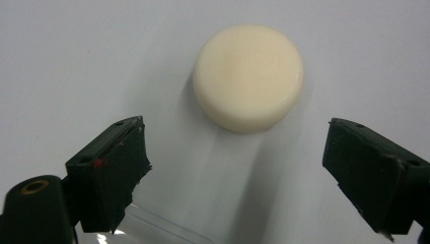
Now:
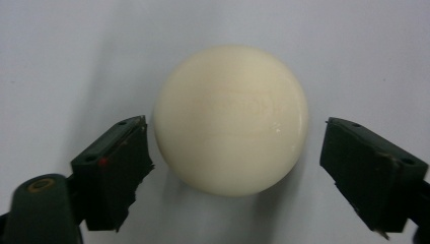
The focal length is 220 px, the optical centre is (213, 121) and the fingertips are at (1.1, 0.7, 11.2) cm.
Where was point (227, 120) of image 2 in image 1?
[245, 67]
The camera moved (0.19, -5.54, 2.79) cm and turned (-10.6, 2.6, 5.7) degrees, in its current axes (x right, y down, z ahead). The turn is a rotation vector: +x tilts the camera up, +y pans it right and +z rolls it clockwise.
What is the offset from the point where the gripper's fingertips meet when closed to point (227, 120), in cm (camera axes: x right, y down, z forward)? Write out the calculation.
Same point in image 1: (245, 67)
Lens distortion: small
With the camera's turn undone = (245, 67) rotated by (10.6, -2.6, -5.7) degrees = (229, 19)
Shift in y = 19 − 120 = -101 px
Pixels from centre = 19 − 121 = -102 px
Depth = (focal length × move down − pixels from centre × move ahead) / shift = (220 × (-5.54) − (-102) × 2.79) / (-101) = (-1218.8 − (-284.58)) / (-101) = -934.22 / (-101) = 9.2 cm
Right of the camera = (x − centre x) × depth / focal length = (227 − 213) × 9.2 / 220 = 0.6 cm
Down from the camera = (y − centre y) × depth / focal length = (120 − 121) × 9.2 / 220 = 0.0 cm
From the fingertips = (right, down, depth) − fingertips = (0.6, 0.0, 9.2) − (1.1, 0.7, 11.2) = (-0.5, -0.7, -2.0) cm
Would the fingertips close on that exact spot? maybe
